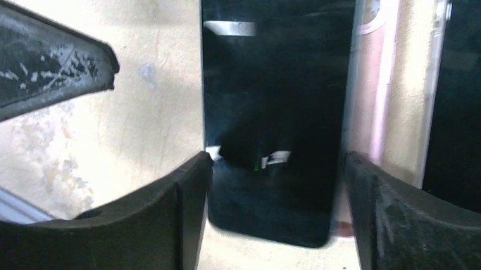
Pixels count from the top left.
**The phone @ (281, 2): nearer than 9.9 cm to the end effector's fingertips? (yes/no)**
yes

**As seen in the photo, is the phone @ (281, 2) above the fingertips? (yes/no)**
yes

